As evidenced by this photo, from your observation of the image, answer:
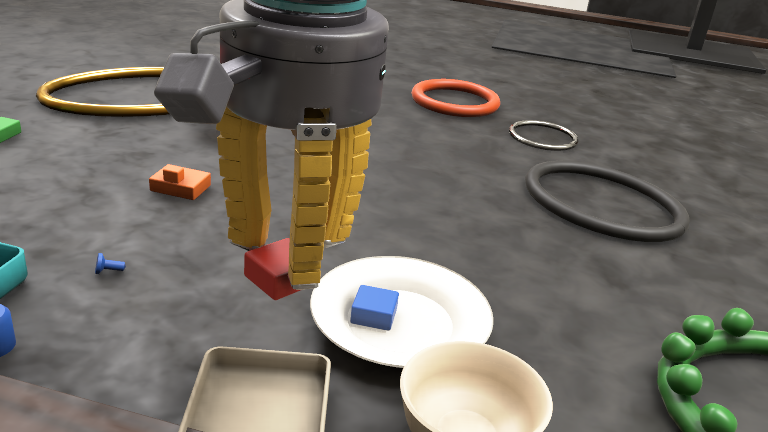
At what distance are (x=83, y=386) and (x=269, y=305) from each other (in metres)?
0.158

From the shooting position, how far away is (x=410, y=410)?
439 mm

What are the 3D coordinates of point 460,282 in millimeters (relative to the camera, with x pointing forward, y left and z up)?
(618, -67, -58)

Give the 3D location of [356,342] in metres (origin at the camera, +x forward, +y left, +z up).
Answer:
(0.535, 0.021, -0.096)

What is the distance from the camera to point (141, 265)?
62.6 cm

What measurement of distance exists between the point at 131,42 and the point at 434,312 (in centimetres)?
84.9

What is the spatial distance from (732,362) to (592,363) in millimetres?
124

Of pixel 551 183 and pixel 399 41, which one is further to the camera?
pixel 399 41

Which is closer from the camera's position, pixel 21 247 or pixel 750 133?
pixel 21 247

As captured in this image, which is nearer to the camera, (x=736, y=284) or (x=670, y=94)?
(x=736, y=284)

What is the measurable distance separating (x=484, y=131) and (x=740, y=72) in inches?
28.88

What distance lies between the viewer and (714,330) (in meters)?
0.595

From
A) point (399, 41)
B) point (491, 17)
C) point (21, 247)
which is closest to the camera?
point (21, 247)

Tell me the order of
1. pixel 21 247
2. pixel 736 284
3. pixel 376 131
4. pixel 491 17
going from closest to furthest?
pixel 21 247 → pixel 736 284 → pixel 376 131 → pixel 491 17

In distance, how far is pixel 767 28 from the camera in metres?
1.679

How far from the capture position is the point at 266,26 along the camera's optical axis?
33.4 centimetres

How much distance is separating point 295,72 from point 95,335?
31.3cm

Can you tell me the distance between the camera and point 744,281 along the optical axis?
2.308ft

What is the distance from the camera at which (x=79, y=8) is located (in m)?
1.353

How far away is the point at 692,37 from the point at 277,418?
52.39 inches

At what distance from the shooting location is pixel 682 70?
1.386m

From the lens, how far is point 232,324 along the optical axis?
567 millimetres

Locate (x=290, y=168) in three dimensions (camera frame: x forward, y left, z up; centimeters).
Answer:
(82.8, 11.0, 5.6)
